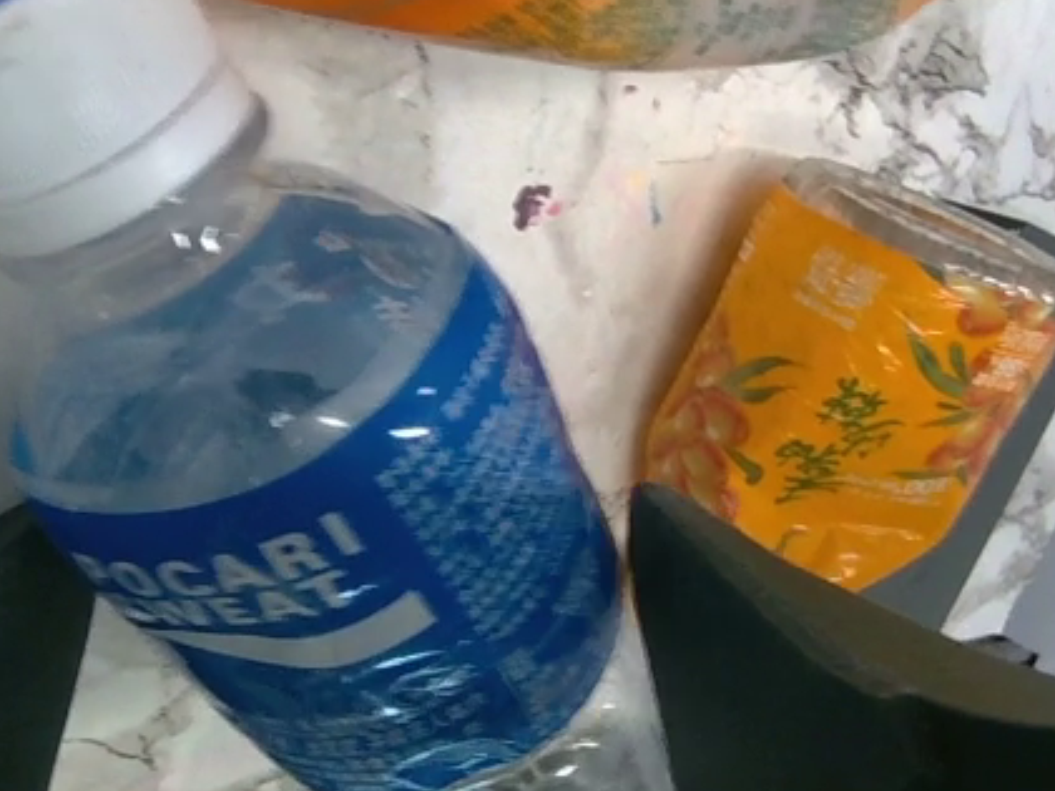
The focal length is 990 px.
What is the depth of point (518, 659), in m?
0.12
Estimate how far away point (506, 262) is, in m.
0.19
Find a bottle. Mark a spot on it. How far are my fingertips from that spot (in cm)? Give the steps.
Where the fingertips would meet: pixel (363, 503), depth ≈ 14.9 cm
Bottle: pixel (295, 453), depth ≈ 9.7 cm
Forward = object depth - fingertip depth = 9.7 - 14.9 = -5.2 cm
Right of the fingertips ≈ -0.4 cm
Down from the fingertips ≈ -1.1 cm
Total distance = sqrt(forward^2 + right^2 + down^2) = sqrt((-5.2)^2 + (-0.4)^2 + (-1.1)^2) = 5.3 cm
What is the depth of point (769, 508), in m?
0.21
